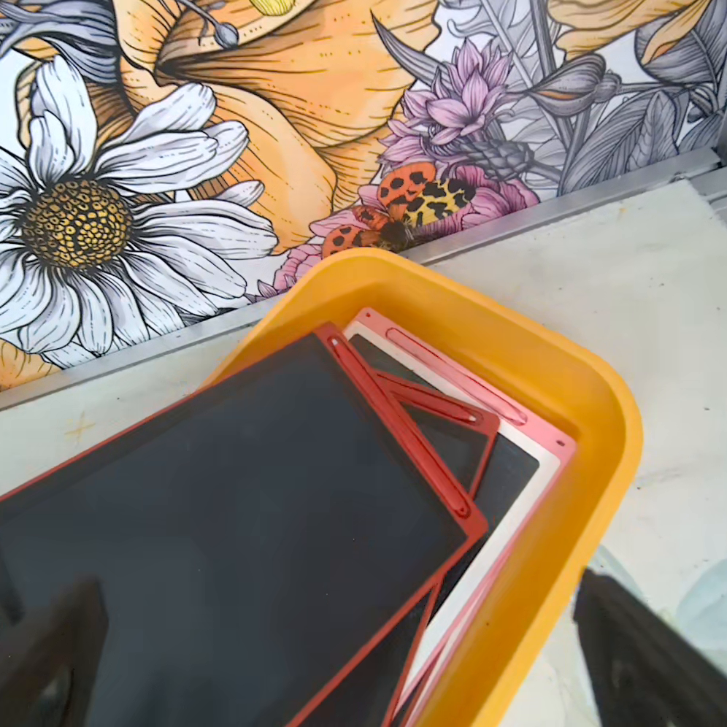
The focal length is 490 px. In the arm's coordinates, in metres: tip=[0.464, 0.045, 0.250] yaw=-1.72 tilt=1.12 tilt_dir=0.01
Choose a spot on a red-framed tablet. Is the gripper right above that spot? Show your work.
Red-framed tablet: pixel (268, 520)
Going straight down, the gripper lands at: (467, 663)
Gap right in the picture ≈ -0.078 m
Gap up in the picture ≈ 0.051 m
Picture right, in the arm's axes = (cos(yaw), sin(yaw)) = (cos(-1.72), sin(-1.72)) = (-0.149, -0.989)
Picture up, in the arm's axes = (-sin(yaw), cos(yaw)) = (0.989, -0.149)
Move = gap right × picture right + gap up × picture up = -0.078 × (-0.149, -0.989) + 0.051 × (0.989, -0.149) = (0.062, 0.070) m
New position = tip + move = (0.464, 0.045) + (0.062, 0.070) = (0.526, 0.115) m
Length of the move = √(0.062² + 0.070²) = 0.094 m
Lined up (within 0.02 m)? 0.094 ≥ 0.02, so no
